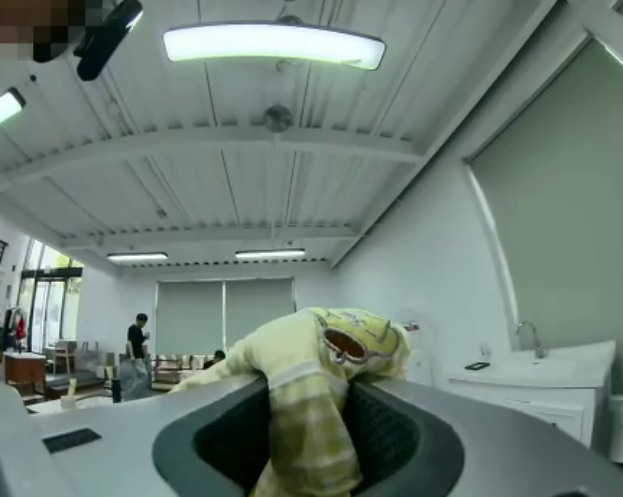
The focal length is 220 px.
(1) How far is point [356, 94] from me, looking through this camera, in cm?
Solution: Around 154.1 centimeters.
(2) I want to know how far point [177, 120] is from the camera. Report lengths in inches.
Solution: Around 60.6 inches.
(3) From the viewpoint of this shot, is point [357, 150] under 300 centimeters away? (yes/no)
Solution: Yes.
